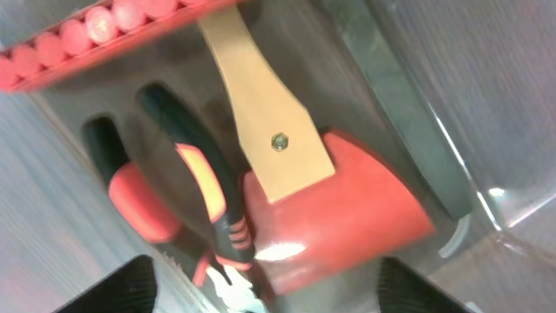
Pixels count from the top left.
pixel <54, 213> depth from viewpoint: 17 cm.
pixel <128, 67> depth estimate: 16 cm.
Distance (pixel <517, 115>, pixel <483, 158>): 3 cm.
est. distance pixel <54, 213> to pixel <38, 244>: 2 cm.
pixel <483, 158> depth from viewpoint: 18 cm.
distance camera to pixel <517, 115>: 18 cm.
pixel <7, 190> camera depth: 17 cm.
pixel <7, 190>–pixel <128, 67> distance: 9 cm.
